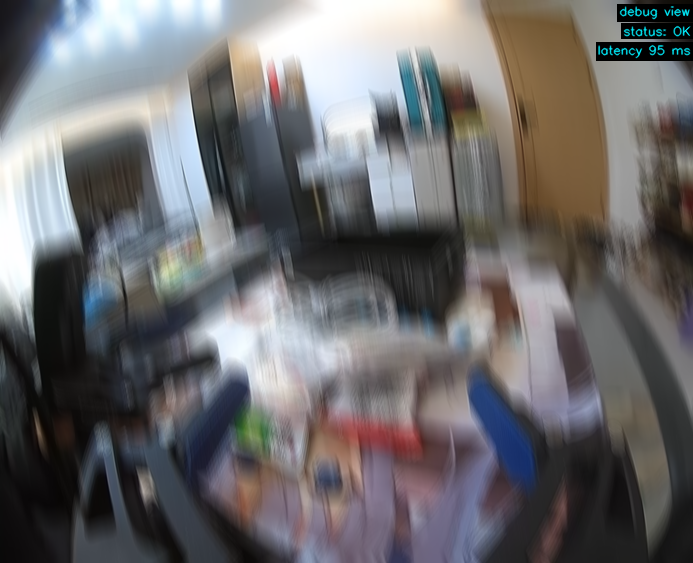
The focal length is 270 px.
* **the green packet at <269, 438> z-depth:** 15.0 cm
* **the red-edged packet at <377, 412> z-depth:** 14.5 cm
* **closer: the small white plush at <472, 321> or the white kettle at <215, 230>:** The small white plush
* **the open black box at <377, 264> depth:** 22.1 cm
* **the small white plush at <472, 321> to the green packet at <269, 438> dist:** 17.0 cm
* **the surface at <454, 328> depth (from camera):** 20.3 cm
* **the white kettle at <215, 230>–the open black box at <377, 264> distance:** 114.6 cm
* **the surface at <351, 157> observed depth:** 188.8 cm
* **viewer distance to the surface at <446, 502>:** 10.5 cm
